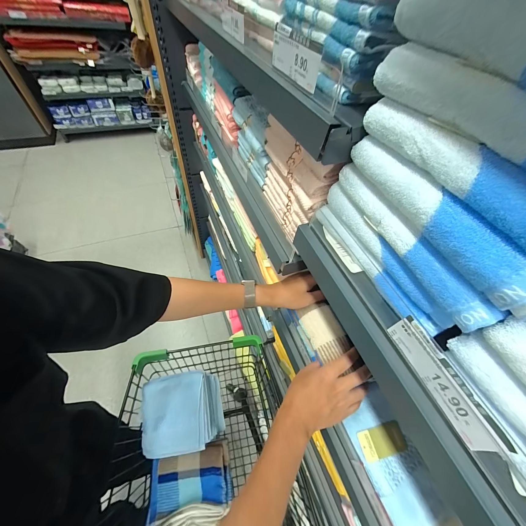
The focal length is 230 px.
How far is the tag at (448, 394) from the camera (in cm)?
18.8
